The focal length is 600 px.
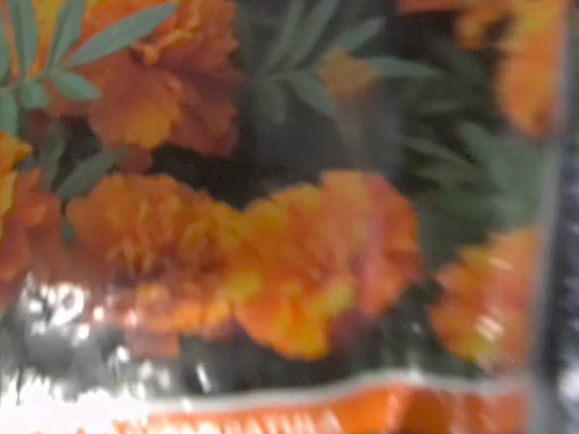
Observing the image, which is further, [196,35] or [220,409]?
[220,409]

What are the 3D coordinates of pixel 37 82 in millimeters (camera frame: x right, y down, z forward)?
(-34, -17, 76)

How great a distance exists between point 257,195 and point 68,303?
0.108ft

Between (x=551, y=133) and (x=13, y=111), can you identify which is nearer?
(x=13, y=111)

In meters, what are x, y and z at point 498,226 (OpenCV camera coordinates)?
(0.029, 0.001, 0.104)

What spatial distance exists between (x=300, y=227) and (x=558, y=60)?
4.1 cm

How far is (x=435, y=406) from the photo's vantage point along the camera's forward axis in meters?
0.112

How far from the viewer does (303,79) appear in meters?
0.086

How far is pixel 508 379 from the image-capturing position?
0.115 meters

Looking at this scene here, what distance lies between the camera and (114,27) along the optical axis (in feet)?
0.250

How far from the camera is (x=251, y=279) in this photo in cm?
9.5

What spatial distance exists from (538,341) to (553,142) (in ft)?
0.101

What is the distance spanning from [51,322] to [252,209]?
3.6 cm

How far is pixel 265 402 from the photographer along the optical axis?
104 mm

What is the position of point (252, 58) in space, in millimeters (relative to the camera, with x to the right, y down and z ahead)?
(-5, -21, 83)

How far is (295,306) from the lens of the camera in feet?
0.324

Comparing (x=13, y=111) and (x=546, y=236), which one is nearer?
(x=13, y=111)

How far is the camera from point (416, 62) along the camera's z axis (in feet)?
0.296

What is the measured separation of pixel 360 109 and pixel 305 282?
0.026m

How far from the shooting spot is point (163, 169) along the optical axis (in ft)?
0.280

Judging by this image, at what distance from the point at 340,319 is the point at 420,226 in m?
0.018
